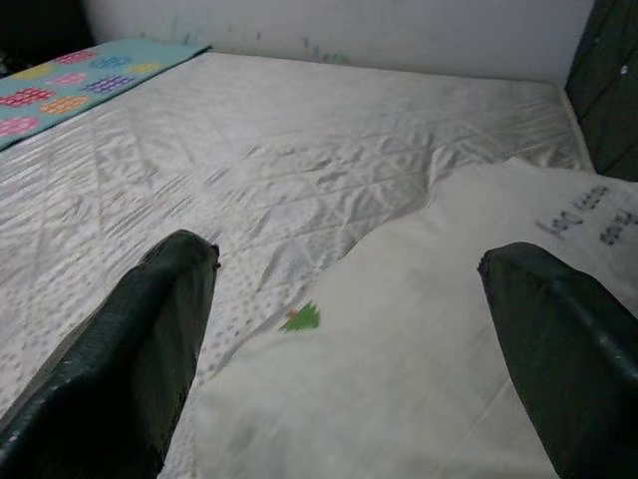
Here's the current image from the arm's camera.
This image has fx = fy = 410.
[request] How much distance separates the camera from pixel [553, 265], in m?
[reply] 0.082
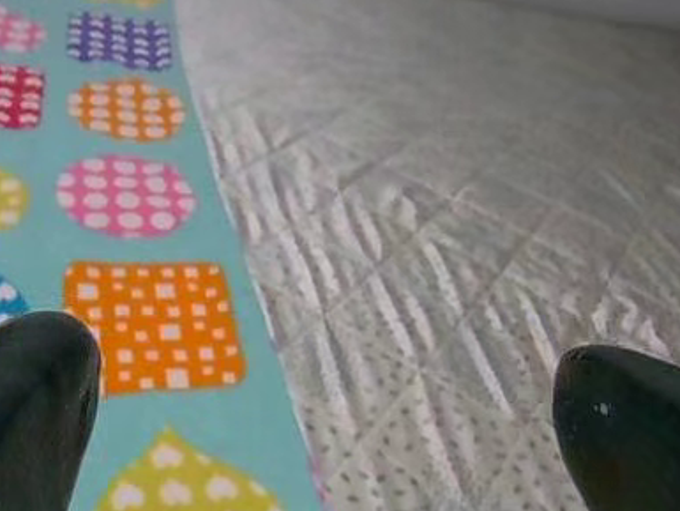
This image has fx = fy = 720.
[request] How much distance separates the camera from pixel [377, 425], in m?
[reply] 0.526
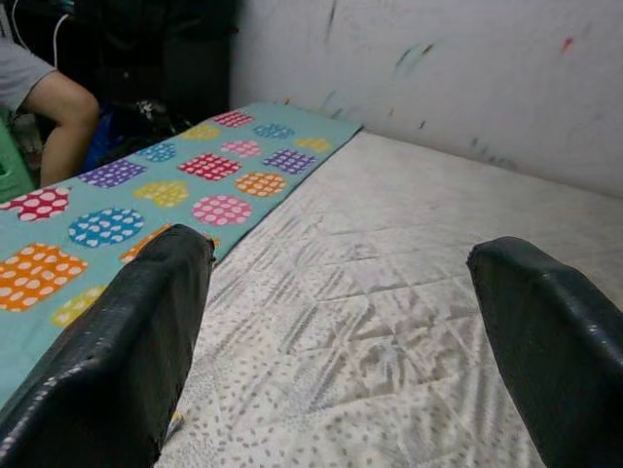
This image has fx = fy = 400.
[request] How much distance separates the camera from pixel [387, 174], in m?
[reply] 1.115
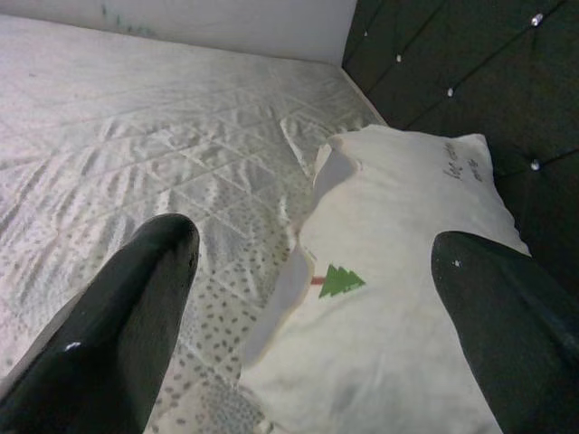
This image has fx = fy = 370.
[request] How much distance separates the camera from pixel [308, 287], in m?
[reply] 0.392
